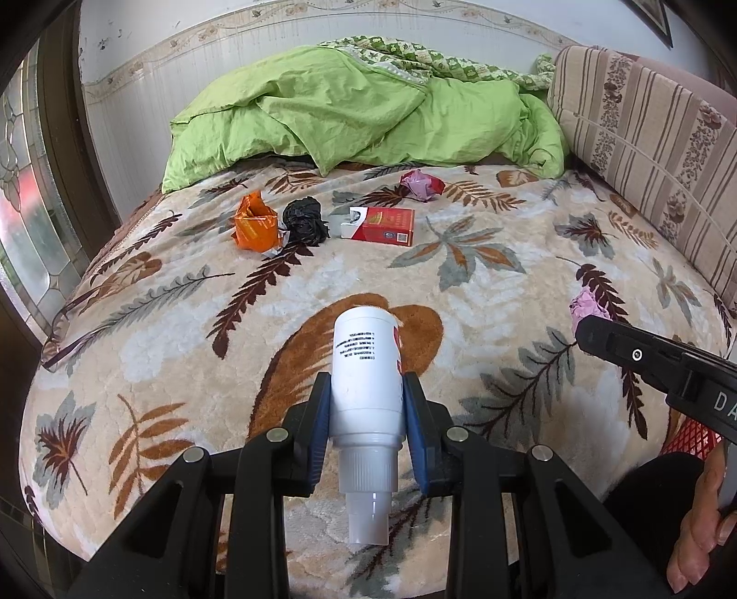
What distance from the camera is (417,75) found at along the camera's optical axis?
53.3 cm

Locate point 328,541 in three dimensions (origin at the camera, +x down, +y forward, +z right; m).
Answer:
(0.135, 0.122, -0.023)

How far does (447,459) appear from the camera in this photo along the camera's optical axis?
0.072 meters

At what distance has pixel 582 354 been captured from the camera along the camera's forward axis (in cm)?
19.4

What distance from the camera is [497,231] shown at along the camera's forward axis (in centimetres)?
35.3

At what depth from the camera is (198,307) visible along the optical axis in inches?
10.21

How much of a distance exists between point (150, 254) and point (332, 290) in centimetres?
34.5

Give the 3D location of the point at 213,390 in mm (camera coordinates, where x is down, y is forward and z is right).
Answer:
(63, 188, -118)

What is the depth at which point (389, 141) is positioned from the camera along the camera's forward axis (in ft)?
1.866

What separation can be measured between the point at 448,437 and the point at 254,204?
302 mm

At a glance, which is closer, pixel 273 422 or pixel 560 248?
pixel 273 422

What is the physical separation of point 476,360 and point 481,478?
0.504 ft

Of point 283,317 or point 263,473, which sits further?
point 283,317

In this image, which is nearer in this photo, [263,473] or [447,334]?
[263,473]

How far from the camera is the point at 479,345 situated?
21.3cm

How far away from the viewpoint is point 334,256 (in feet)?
1.044

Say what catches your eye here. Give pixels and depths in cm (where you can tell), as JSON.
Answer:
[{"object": "black crumpled bag", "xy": [305, 221], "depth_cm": 33.2}, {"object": "red cigarette pack", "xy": [381, 225], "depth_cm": 33.3}, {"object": "orange wrapper", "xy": [254, 222], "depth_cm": 28.4}, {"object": "rumpled green duvet", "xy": [369, 115], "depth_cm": 50.6}, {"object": "white spray bottle", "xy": [366, 383], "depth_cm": 10.2}, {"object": "striped cushion", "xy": [645, 152]}]

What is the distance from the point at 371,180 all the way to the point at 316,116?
20.0 cm
